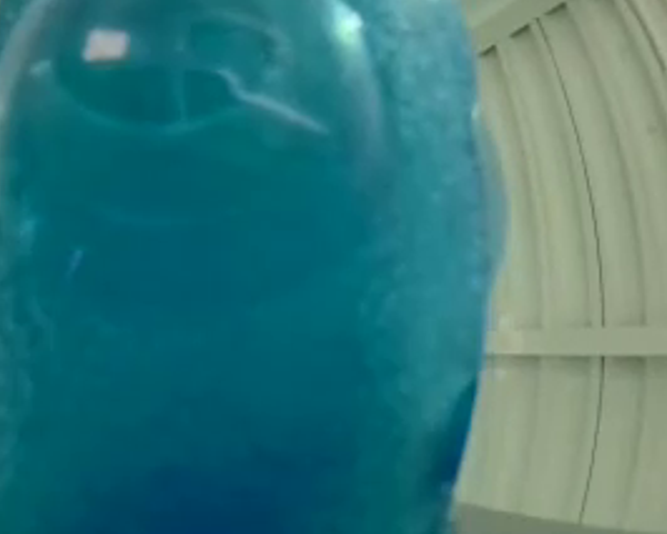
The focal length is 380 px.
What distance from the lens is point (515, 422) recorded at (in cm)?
188.6

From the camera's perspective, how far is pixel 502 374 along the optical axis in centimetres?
196.0

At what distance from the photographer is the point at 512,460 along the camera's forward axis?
71.88 inches

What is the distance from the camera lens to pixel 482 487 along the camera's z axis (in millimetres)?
1892

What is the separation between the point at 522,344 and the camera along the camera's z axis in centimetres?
197.3
